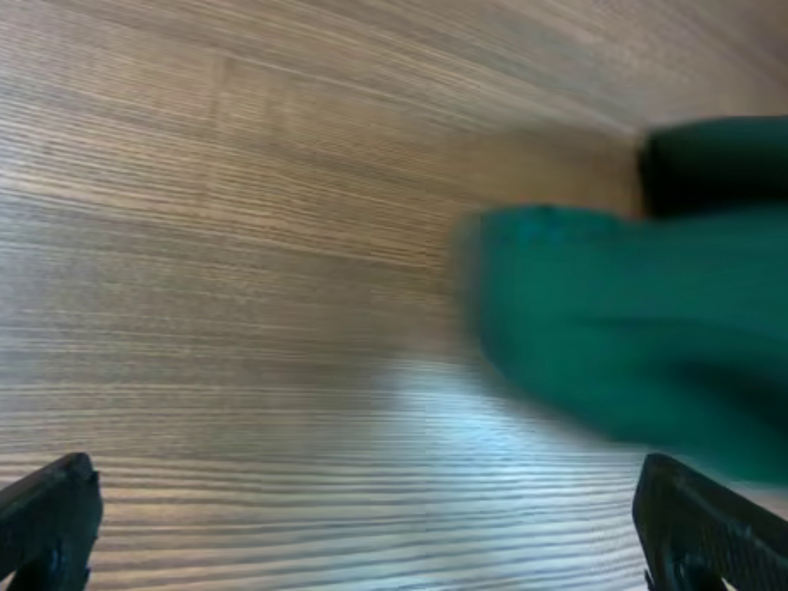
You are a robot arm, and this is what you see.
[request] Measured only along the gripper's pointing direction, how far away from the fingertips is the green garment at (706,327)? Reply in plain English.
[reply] Counting only the direction the gripper points, the green garment at (706,327) is ahead of the jaw tips by 0.162 m.
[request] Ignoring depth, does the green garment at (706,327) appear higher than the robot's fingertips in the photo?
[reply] Yes.
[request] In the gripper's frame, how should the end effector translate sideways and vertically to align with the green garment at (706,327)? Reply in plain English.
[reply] To center the green garment at (706,327) on the tool axis, the gripper moves 0.164 m to the right and 0.065 m down.
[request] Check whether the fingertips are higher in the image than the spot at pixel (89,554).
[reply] Yes.
